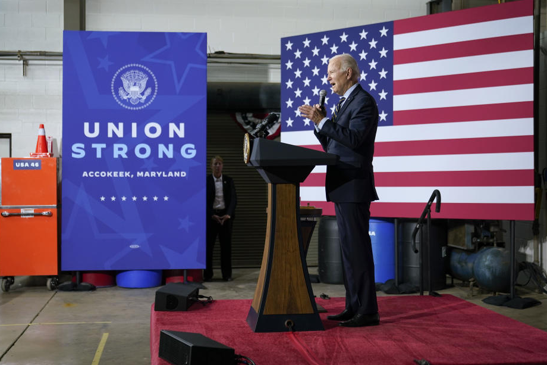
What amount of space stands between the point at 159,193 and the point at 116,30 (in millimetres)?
2683

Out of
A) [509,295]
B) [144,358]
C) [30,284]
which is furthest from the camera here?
[30,284]

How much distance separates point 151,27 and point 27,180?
2.79 metres

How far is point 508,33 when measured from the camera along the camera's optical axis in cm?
565

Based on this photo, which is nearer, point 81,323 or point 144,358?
point 144,358

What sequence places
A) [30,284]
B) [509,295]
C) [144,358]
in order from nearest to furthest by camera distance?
[144,358] < [509,295] < [30,284]

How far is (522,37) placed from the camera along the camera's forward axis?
5576 millimetres

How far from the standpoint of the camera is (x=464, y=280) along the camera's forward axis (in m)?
6.62

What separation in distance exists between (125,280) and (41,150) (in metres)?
1.87

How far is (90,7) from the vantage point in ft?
25.7

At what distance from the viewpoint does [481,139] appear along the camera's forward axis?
5762 millimetres

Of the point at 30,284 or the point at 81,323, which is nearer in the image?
the point at 81,323

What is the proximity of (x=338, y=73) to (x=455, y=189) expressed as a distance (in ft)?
10.1

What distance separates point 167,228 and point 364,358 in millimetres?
4223

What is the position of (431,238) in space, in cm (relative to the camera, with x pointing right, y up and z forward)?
(181, -64, 656)

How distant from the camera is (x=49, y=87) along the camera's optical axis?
7632 mm

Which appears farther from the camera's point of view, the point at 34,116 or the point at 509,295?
the point at 34,116

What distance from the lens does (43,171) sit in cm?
652

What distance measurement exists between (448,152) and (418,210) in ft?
2.32

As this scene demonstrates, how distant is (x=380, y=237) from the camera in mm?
6690

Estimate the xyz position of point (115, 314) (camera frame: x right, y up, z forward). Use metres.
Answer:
(-1.46, -1.21, 5.27)

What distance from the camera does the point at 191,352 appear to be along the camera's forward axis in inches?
96.3

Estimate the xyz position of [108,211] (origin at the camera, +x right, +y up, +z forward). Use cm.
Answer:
(-188, -32, 651)
